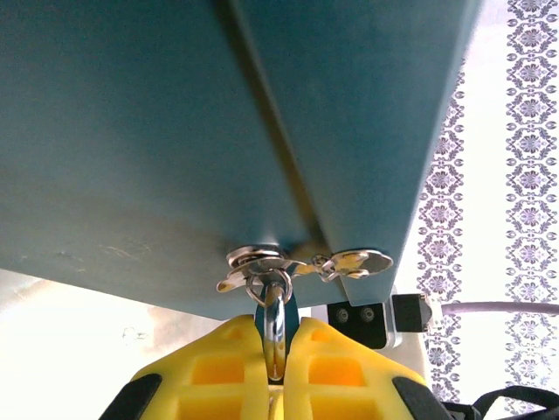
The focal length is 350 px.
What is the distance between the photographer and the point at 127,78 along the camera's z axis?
0.036m

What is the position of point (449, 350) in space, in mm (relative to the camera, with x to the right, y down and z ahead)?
(293, 229, 568)

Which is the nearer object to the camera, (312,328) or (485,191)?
(312,328)

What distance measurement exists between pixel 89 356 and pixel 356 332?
149 millimetres

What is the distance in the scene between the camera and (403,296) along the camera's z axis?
0.693 ft

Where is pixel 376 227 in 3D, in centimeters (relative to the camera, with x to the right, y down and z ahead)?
(2.1, 0.3, 7.0)

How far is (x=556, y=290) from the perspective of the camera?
0.531 metres

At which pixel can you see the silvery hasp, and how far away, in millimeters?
[359, 259], 83 millimeters

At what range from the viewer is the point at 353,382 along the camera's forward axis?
2.71 inches

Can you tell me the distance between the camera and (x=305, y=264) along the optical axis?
0.086 metres

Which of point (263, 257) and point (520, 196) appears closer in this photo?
point (263, 257)

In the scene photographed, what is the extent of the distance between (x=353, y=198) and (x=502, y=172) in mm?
628

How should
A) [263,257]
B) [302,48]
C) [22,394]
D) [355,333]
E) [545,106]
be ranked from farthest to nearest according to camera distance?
[545,106] > [355,333] > [22,394] > [263,257] > [302,48]

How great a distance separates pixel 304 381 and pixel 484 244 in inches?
23.97

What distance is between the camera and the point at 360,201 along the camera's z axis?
6.1 centimetres

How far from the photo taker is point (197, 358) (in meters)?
0.070

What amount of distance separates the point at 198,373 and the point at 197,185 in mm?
39

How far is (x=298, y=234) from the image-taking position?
0.238 feet
